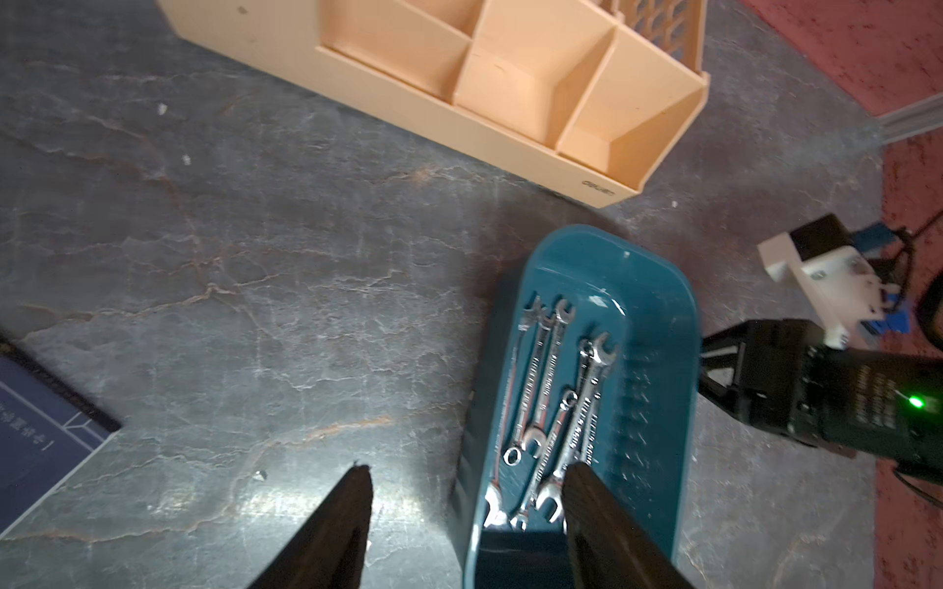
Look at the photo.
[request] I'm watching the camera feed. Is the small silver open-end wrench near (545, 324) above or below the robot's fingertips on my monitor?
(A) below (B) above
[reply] (B) above
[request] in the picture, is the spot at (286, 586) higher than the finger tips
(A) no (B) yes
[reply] (A) no
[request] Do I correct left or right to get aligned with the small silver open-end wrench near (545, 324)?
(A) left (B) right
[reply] (B) right
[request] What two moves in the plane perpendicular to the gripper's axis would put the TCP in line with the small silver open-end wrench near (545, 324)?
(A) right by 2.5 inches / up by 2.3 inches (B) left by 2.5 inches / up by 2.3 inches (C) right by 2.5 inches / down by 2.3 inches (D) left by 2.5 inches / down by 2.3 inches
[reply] (C) right by 2.5 inches / down by 2.3 inches
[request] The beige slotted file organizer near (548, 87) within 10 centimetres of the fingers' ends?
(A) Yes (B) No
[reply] (B) No
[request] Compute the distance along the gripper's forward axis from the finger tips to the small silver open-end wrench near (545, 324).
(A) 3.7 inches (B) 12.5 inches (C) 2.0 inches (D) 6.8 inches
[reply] (D) 6.8 inches
